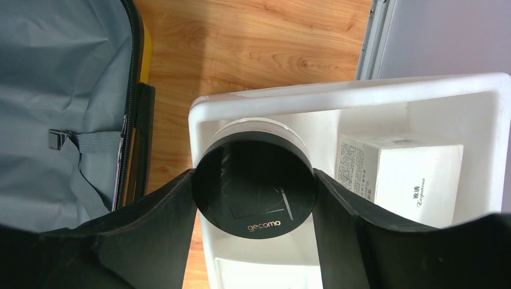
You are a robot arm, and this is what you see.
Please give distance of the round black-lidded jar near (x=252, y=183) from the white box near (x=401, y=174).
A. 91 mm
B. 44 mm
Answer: A.
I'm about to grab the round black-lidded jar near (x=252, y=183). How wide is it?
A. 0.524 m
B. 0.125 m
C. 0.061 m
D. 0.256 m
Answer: C.
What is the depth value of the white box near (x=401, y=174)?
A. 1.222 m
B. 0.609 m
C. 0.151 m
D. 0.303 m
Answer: C.
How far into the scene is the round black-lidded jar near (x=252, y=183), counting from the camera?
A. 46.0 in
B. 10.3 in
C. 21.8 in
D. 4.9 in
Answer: D.
